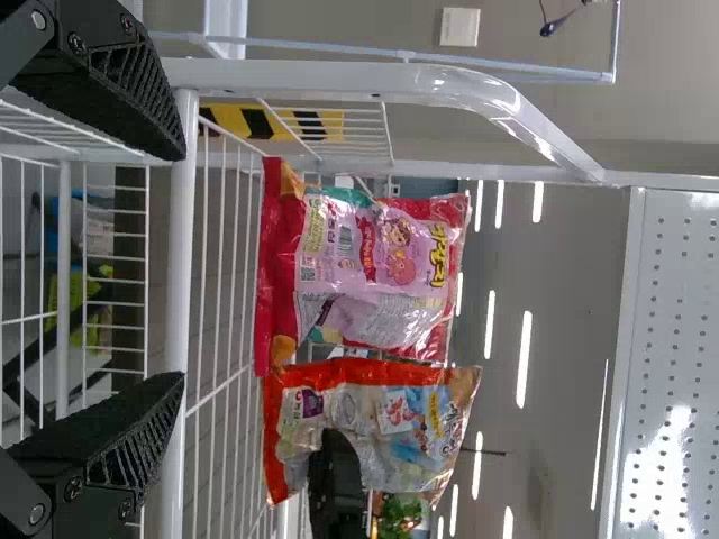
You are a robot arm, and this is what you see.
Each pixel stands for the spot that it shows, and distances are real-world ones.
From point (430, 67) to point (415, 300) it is 24 centimeters.
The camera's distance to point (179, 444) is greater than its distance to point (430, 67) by 3 centimeters.
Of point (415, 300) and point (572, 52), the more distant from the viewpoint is point (572, 52).
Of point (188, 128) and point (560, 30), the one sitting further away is point (560, 30).
